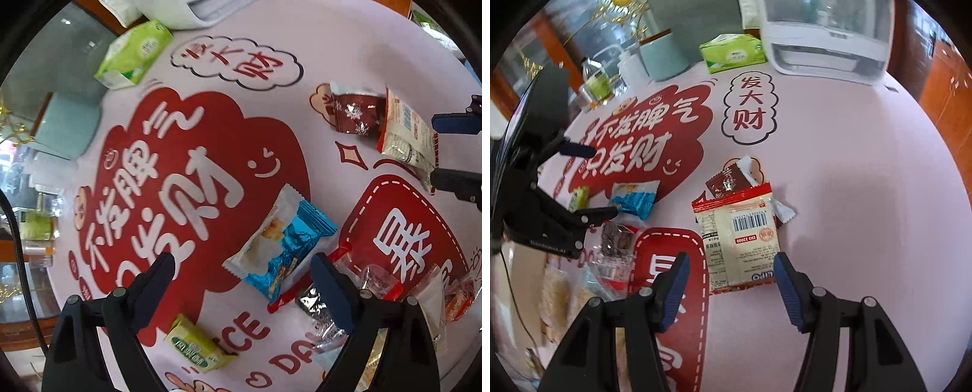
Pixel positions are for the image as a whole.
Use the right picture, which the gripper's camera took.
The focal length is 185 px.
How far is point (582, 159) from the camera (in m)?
0.301
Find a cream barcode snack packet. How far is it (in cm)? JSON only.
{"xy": [740, 235], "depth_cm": 14.0}
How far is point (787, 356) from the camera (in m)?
0.112
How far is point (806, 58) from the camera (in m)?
0.231
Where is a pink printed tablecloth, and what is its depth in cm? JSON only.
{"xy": [851, 151], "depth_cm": 18.1}
